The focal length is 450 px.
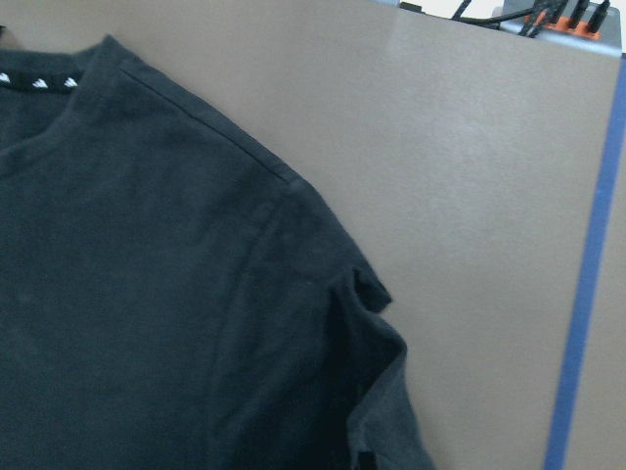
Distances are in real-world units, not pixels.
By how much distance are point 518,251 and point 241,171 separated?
160 millimetres

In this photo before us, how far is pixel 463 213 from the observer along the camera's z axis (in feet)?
0.83

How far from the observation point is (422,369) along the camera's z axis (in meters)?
0.24

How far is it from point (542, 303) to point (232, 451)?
0.18m

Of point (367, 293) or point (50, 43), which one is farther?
point (50, 43)

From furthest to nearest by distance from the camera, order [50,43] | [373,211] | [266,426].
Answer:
1. [50,43]
2. [373,211]
3. [266,426]

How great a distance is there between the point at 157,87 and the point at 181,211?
77 millimetres

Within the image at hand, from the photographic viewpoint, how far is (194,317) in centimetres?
24.6

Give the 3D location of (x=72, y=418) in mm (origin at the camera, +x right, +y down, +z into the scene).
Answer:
(-128, 98, 239)

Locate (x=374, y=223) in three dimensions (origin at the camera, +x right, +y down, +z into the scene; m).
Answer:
(0.034, -0.005, 0.253)

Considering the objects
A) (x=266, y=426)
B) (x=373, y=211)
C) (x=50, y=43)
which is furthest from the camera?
(x=50, y=43)

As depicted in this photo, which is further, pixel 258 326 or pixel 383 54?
pixel 383 54

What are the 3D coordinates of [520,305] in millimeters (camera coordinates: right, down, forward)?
(110, 38, 242)

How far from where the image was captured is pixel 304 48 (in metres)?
0.28

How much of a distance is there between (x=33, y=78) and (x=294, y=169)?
0.553ft

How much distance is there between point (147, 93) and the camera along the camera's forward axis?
0.877 feet

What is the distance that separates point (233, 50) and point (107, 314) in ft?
0.56

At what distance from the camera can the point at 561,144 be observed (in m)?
0.26

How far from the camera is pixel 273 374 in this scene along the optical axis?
0.24 m

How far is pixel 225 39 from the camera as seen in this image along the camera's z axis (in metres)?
0.28

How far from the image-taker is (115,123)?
26.7 cm

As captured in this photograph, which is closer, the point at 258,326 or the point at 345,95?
the point at 258,326

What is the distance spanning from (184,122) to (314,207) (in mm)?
92
